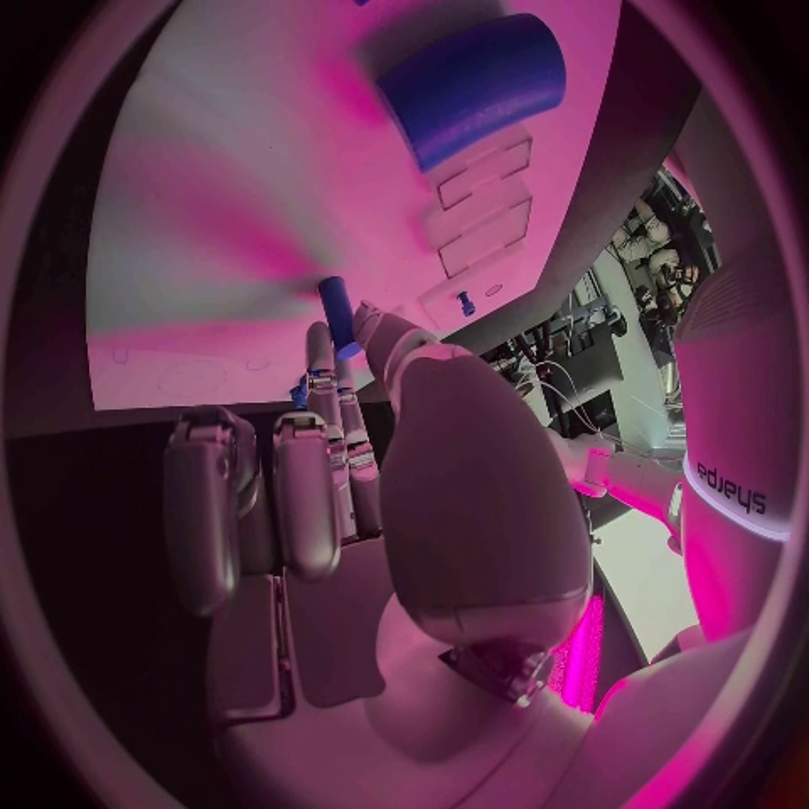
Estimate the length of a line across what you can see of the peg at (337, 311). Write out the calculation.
Real span ≈ 4.3 cm
Edge pixels: (329, 279), (349, 352)
Span in the image = sqrt((349 - 329)^2 + (352 - 279)^2) = 76 px
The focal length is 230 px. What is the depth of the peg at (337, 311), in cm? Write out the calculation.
Distance = focal length * real span / span in the image = 230 * 4.3 / 76 = 13.0 cm
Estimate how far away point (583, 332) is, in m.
1.163
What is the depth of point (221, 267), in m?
0.088
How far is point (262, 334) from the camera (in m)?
0.154
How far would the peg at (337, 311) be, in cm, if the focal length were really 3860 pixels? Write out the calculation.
Distance = focal length * real span / span in the image = 3860 * 4.3 / 76 = 218.4 cm
